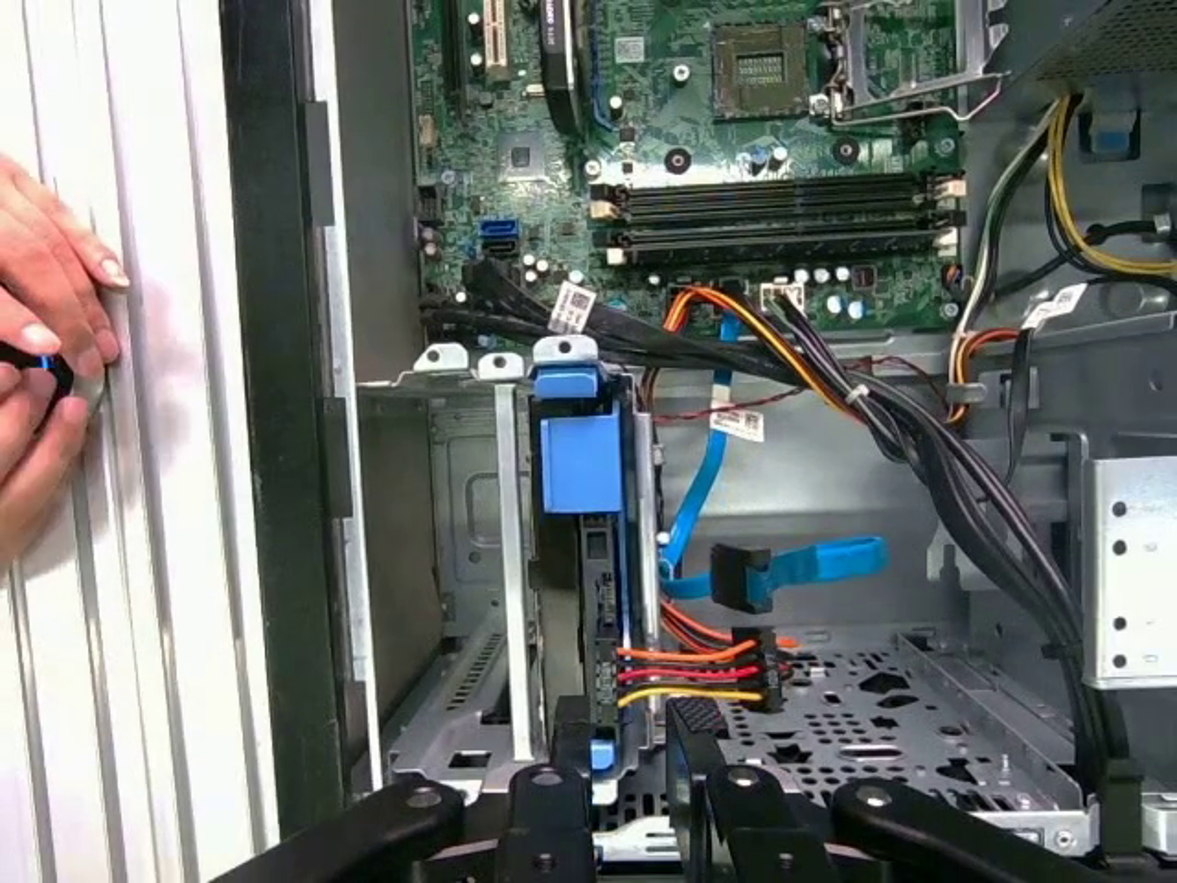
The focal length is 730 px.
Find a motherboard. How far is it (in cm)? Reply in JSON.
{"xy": [635, 151], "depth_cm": 33.1}
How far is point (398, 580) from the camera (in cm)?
28.4
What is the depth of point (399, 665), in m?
0.271
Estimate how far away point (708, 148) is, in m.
0.329
